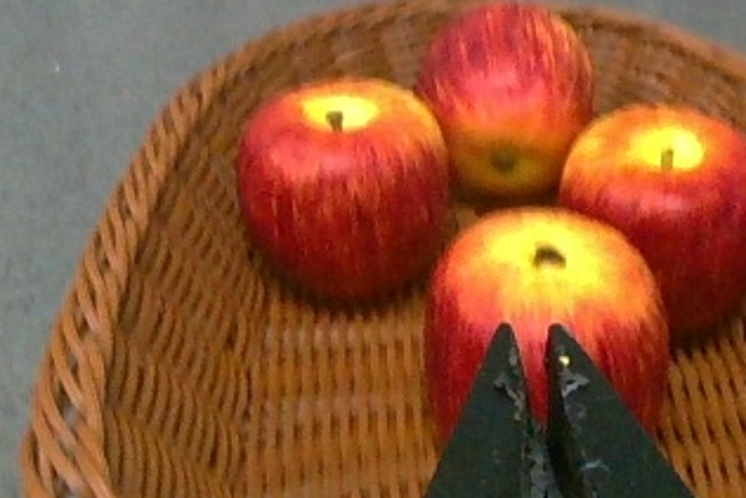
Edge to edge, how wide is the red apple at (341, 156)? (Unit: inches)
2.7 inches
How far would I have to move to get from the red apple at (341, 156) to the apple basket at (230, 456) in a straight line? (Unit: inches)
3.6 inches
